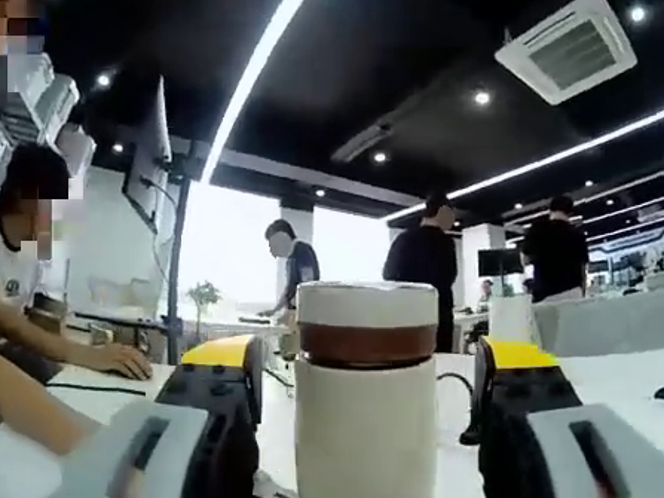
Work out whether the point at (581, 115) or the point at (238, 228) is the more distant one.
point at (238, 228)

Does the point at (333, 274) lie farther from the camera than the point at (547, 49)?
yep

Farther one, the point at (531, 67) or the point at (112, 134)?
point at (112, 134)

In this picture, how far from the camera is the point at (490, 55) in feet? Just the number.
6.5

Give the 3D distance separating the point at (490, 55) and the point at (333, 274). [feet] Just the number.
13.0

